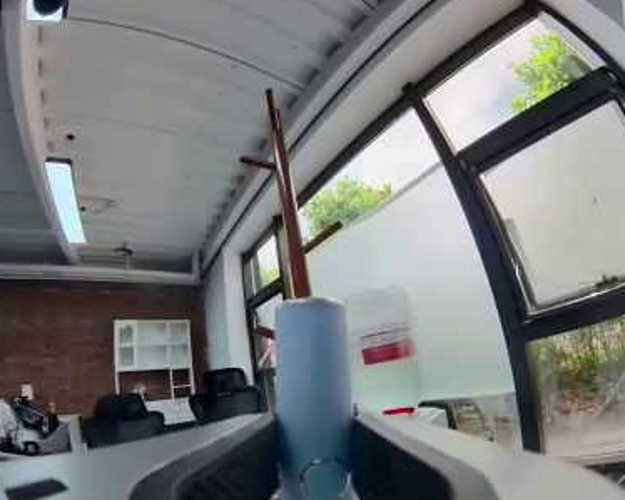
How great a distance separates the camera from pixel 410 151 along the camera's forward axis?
1.552m

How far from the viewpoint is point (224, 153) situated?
2221 mm

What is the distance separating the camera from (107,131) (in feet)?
5.452

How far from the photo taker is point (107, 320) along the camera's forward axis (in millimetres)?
2974

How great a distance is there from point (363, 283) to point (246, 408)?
3.951 feet

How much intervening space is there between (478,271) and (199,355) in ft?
12.384

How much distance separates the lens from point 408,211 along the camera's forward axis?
4.863 ft

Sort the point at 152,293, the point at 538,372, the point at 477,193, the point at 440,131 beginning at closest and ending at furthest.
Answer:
the point at 538,372, the point at 477,193, the point at 440,131, the point at 152,293

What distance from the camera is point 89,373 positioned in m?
2.533

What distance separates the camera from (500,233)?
100.2 cm

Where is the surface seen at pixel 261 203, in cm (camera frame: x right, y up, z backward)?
(-49.9, 46.6, -247.7)

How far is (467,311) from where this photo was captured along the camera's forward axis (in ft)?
3.653

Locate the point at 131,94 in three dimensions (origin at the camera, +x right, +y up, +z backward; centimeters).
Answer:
(-127.6, 115.6, -148.3)

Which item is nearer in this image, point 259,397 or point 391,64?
point 391,64

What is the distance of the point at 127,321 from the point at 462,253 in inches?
154.59

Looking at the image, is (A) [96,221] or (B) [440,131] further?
(A) [96,221]

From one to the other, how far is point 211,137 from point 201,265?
7.644 ft

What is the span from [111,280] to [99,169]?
197.7cm

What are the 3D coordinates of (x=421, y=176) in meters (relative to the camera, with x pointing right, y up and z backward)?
(0.644, 0.448, -1.432)

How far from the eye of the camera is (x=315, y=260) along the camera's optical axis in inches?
86.03

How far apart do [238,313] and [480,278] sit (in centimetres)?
266.7

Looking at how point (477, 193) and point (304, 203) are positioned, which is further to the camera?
point (304, 203)

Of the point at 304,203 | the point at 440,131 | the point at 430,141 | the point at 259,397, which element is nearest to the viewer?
the point at 440,131
